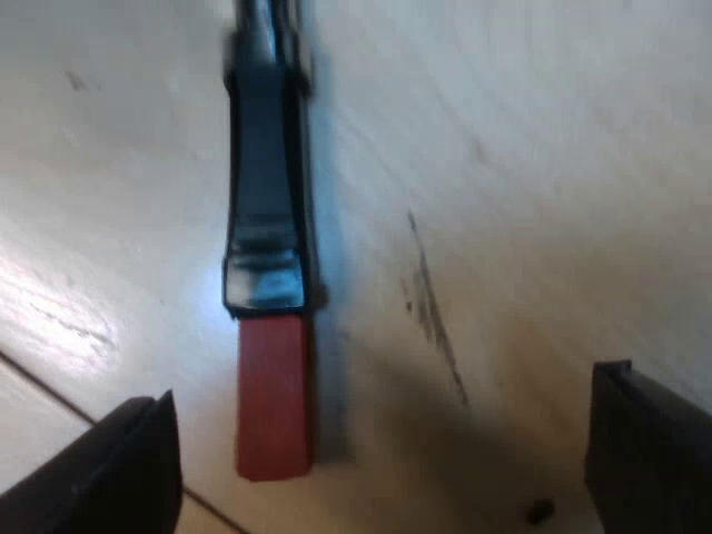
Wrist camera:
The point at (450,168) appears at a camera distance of 186 mm.
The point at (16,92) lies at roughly 171 mm from the camera.
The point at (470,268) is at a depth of 192 mm.
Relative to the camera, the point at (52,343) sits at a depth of 183 mm.
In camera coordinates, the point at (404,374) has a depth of 195 mm.
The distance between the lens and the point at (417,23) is 176 mm.
